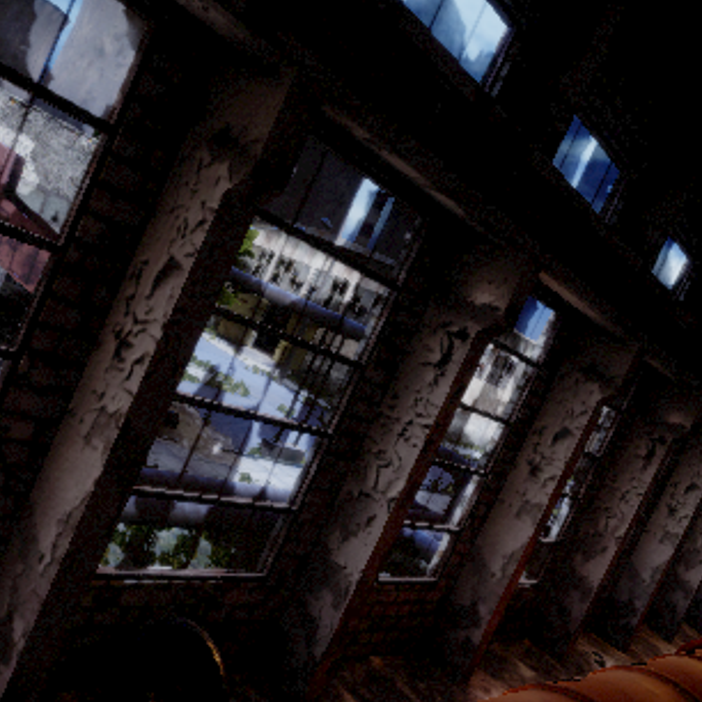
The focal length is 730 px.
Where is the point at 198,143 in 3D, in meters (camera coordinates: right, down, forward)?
(-1.33, -1.78, 6.12)

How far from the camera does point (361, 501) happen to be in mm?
9715

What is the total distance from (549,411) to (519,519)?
1.92 meters

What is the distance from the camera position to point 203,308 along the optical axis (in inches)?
238

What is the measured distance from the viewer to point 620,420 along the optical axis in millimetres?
16560

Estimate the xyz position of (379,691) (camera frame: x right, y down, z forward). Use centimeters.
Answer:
(35, 513, 1138)

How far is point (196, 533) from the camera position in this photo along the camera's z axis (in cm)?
1495

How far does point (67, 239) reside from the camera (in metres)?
5.78

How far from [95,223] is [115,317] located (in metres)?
0.85

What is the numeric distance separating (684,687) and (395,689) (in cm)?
398

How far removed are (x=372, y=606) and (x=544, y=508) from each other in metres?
3.45

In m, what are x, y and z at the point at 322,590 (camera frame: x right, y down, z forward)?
(-0.44, 3.13, 9.73)

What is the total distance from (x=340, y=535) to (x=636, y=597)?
44.4 feet

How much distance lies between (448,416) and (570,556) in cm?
911

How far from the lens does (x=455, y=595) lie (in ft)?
44.3

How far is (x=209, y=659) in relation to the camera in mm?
8088

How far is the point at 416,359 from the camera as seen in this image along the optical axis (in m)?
9.75

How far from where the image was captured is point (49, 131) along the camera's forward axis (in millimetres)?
28406
